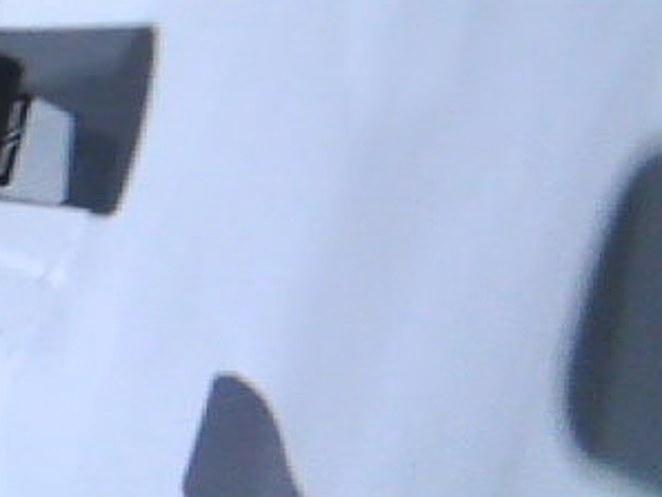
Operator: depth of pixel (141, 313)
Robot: about 20.1 cm
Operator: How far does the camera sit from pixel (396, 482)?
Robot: about 17.3 cm
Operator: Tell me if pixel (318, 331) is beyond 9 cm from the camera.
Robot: yes
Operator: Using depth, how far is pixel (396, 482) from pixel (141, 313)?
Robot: about 5.8 cm
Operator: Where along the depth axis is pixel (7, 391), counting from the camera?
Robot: about 21.4 cm
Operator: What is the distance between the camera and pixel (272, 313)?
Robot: about 18.9 cm
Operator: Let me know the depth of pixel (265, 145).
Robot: about 19.2 cm
